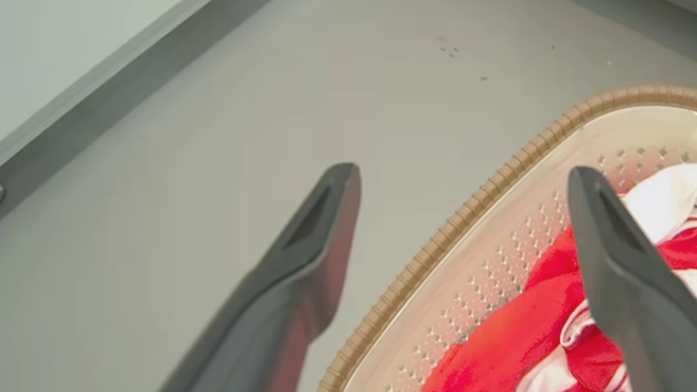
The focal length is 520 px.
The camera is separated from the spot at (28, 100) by 58 centimetres.
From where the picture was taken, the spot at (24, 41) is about 54 centimetres away.
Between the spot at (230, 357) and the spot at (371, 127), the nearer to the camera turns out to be the spot at (230, 357).
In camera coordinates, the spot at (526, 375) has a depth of 30 centimetres.
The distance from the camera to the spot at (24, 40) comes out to 54 centimetres.
